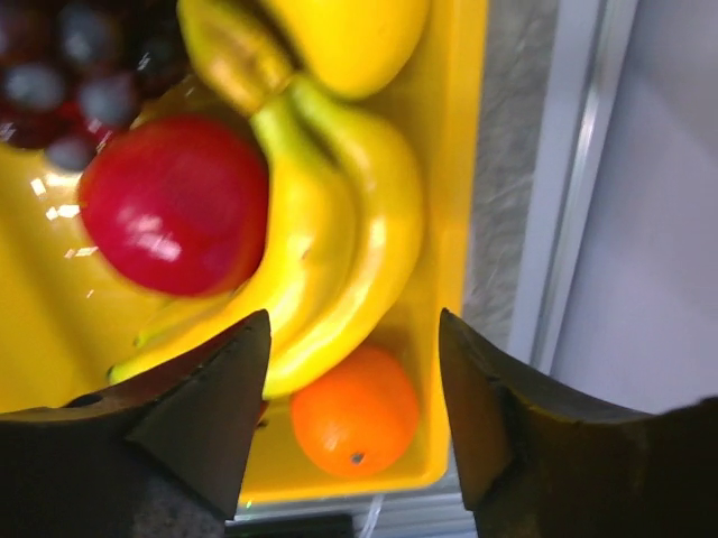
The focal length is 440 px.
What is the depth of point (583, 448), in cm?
4.7
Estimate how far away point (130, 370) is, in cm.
20.4
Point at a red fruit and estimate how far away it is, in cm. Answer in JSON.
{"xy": [173, 196], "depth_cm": 15.4}
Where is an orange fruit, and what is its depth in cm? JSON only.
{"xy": [355, 419], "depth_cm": 23.7}
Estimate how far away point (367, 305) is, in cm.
19.3
